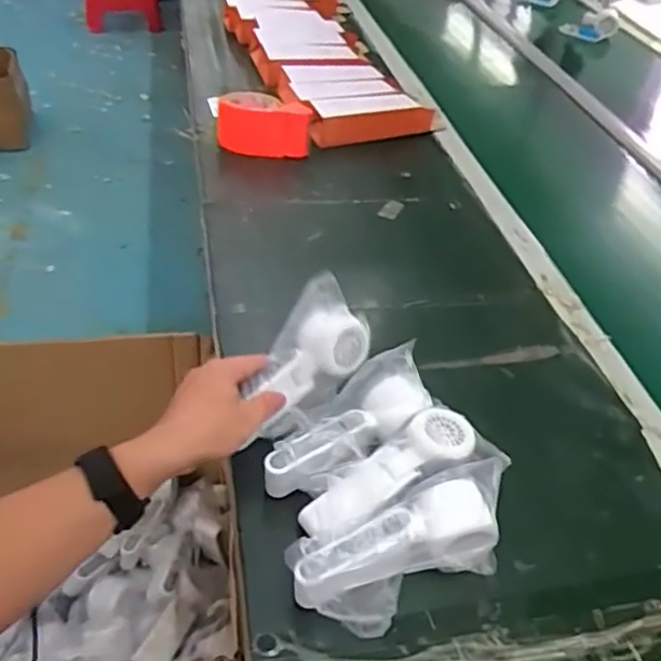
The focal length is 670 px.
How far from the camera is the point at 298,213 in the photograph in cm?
91.3

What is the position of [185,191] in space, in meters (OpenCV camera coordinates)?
(-0.497, -0.475, 2.290)

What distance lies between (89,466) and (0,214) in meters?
1.922

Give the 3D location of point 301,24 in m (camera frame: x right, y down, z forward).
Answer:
(-0.059, -0.626, 1.367)

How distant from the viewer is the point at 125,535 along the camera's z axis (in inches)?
35.71

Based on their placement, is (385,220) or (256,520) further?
(385,220)

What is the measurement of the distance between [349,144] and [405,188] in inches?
6.03

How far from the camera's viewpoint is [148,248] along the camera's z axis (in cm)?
203.6

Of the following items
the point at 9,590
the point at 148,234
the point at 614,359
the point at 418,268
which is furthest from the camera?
the point at 148,234

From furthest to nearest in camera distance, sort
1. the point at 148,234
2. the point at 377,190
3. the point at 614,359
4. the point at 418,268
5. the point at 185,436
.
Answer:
the point at 148,234
the point at 377,190
the point at 418,268
the point at 614,359
the point at 185,436

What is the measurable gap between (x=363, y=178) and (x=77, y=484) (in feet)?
2.287

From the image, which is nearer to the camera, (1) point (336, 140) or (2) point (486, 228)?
(2) point (486, 228)

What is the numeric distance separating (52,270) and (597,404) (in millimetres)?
1690

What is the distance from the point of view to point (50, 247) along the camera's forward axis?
6.588ft

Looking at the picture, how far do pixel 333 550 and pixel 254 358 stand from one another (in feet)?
0.602

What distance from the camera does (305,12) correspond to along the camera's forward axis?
55.40 inches

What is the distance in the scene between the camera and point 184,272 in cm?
191.8

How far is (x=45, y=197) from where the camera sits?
7.342 feet

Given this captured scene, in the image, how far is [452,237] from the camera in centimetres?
91.1

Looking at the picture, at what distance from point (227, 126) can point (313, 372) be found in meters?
0.544

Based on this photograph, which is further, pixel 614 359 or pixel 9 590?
pixel 614 359

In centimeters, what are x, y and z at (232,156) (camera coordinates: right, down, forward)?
(-15.1, -26.9, 103.0)

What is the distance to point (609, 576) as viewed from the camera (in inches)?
21.54
